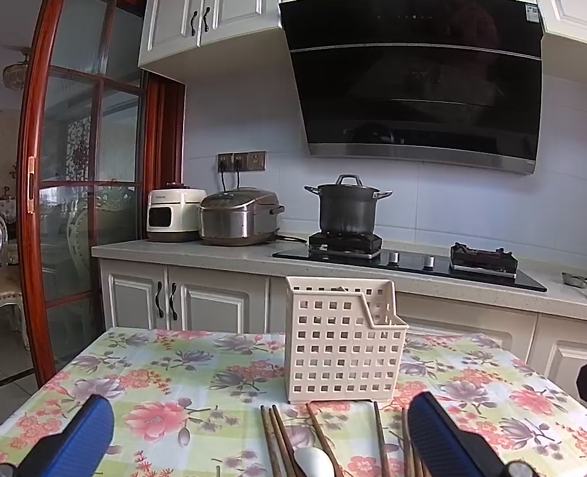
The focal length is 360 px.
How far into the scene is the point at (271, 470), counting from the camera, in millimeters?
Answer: 285 millimeters
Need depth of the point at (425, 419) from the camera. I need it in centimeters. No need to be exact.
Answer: 9 centimeters
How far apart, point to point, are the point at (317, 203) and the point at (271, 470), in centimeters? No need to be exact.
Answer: 132 centimeters
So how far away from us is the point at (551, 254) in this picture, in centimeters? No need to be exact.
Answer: 118 centimeters
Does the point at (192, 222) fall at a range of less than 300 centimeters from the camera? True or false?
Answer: true
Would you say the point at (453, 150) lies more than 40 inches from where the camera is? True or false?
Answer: true
